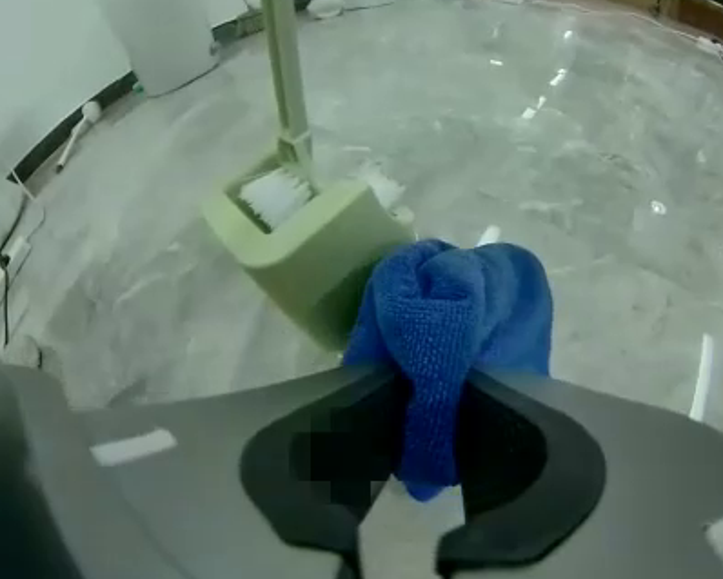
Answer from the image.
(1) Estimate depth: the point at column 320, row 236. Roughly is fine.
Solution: 5 inches
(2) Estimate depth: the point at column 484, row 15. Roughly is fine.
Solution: 23 inches
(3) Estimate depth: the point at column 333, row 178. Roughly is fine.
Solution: 11 inches
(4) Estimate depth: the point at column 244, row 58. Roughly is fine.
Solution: 29 inches
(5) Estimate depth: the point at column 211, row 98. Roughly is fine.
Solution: 22 inches
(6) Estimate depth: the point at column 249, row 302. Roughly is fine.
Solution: 9 inches
